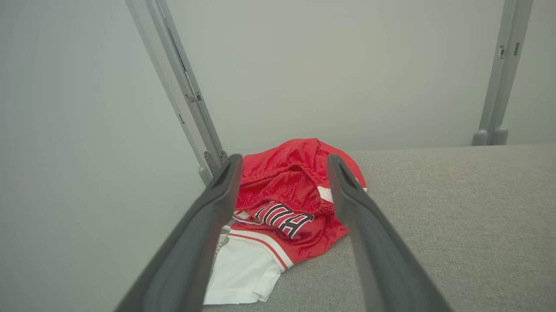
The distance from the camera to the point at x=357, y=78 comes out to 62.0 centimetres.
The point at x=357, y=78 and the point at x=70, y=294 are 82.3 centimetres apart.
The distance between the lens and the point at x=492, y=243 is 23.2 centimetres.
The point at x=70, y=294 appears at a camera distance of 35.8 centimetres.
